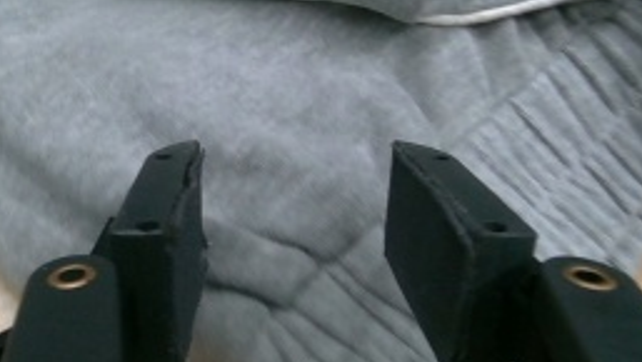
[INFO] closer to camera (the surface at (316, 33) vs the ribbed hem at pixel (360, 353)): the ribbed hem at pixel (360, 353)
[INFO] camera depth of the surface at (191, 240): 8.3 cm
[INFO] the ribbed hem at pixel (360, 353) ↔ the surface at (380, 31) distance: 10.2 cm
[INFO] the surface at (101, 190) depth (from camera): 11.3 cm
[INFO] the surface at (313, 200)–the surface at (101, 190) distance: 4.9 cm
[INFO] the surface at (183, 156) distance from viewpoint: 9.2 cm
